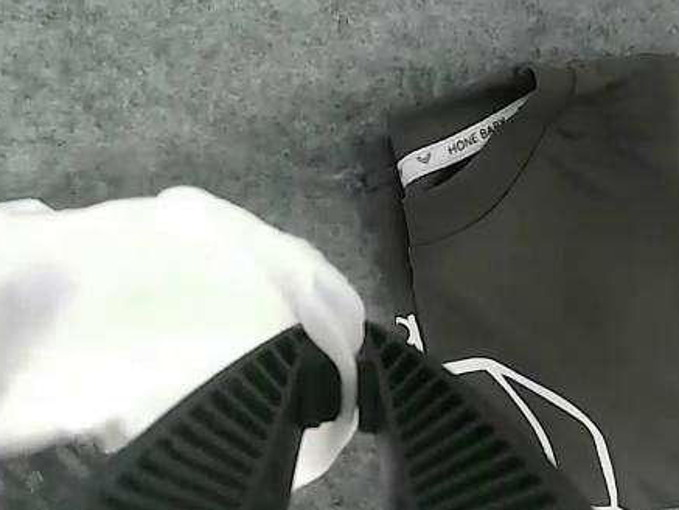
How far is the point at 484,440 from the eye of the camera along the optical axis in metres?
0.100

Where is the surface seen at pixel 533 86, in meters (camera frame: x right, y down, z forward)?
(0.073, -0.064, 0.260)

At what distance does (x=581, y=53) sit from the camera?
0.283 metres

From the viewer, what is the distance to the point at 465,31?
0.280 meters

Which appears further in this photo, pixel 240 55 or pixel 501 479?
pixel 240 55

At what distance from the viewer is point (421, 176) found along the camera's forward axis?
0.261 m

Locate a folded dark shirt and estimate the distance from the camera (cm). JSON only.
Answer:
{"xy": [612, 283], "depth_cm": 26.0}

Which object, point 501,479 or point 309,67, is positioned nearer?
point 501,479

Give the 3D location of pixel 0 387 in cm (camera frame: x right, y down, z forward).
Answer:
(-8.4, 3.3, 18.2)

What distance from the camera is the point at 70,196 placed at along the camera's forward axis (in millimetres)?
273

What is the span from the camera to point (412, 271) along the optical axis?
0.865 feet

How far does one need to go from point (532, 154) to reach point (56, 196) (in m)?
0.181

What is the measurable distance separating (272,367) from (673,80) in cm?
21.1

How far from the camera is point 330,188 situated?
27.7 cm

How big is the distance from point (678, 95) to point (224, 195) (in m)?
0.176

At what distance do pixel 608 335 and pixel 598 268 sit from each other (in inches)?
0.98

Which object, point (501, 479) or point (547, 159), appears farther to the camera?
point (547, 159)

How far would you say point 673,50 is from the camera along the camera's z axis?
285 millimetres
